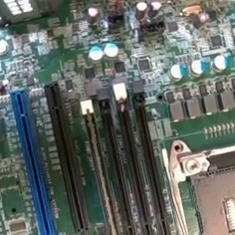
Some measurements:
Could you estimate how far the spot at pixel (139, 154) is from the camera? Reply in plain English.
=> Depth: 239 mm.
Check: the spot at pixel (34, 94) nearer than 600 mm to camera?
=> Yep.
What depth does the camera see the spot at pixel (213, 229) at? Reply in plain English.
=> That's 239 mm.
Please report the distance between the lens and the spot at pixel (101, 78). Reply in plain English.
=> Close to 245 mm.
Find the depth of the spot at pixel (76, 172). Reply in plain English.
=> The spot at pixel (76, 172) sits about 232 mm away.
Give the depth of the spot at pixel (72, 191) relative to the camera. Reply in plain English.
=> About 229 mm from the camera.
